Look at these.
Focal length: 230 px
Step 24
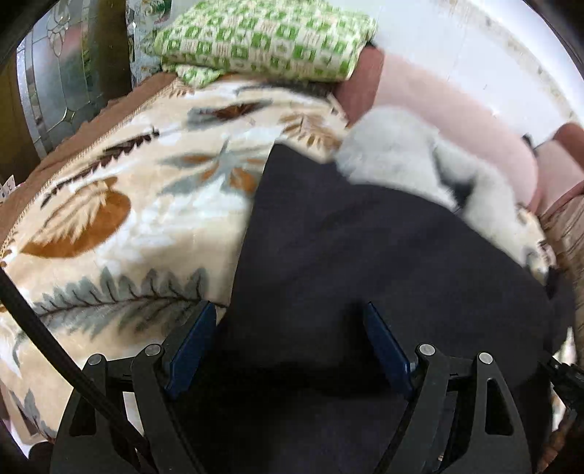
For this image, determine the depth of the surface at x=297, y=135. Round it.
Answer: 33 centimetres.
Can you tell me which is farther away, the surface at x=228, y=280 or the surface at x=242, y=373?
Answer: The surface at x=228, y=280.
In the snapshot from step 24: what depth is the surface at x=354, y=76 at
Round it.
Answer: 40 centimetres.
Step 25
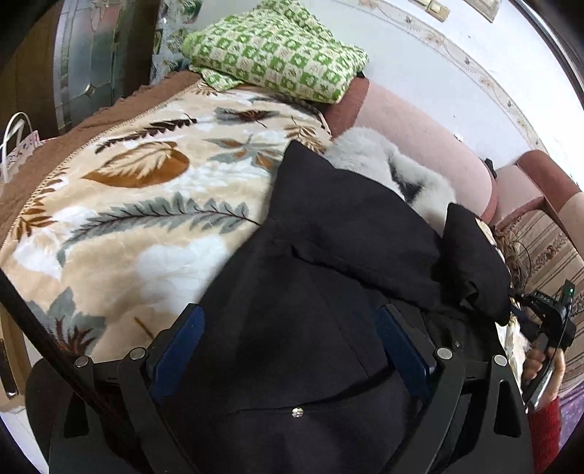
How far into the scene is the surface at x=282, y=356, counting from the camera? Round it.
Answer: 16 centimetres.
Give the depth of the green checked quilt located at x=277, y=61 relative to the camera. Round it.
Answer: 45 centimetres.
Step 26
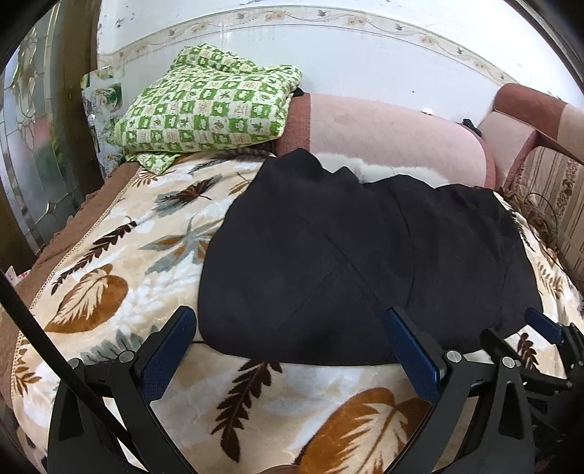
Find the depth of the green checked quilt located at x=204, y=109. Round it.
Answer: 43 centimetres.
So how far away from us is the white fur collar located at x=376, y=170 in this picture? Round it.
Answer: 38 centimetres.
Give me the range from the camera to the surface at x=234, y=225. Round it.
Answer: 23 centimetres.
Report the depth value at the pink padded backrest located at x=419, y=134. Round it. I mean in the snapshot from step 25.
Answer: 58 centimetres.
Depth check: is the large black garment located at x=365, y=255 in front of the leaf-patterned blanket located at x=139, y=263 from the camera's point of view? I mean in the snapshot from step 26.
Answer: Yes.
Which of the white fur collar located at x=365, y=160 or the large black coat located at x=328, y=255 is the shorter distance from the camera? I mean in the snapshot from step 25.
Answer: The large black coat.
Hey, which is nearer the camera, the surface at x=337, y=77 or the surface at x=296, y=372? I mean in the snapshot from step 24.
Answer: The surface at x=296, y=372.
